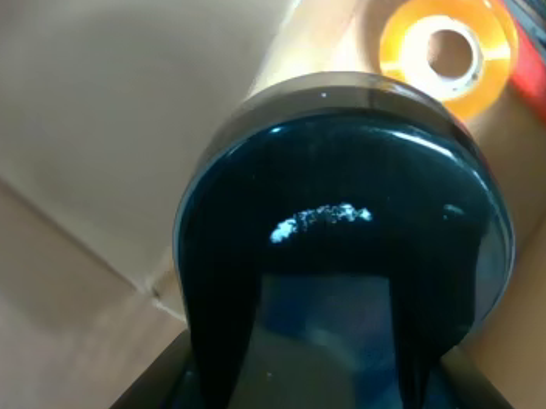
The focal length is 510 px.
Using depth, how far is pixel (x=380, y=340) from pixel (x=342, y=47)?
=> Around 19 centimetres.
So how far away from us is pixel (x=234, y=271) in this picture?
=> Estimated at 8 centimetres.
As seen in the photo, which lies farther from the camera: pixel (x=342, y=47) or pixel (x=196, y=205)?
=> Pixel (x=342, y=47) is deeper.
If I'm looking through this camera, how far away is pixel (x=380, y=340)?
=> Maybe 8 centimetres.
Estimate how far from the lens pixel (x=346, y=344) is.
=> Close to 8 centimetres.
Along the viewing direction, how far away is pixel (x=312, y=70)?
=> Maybe 24 centimetres.
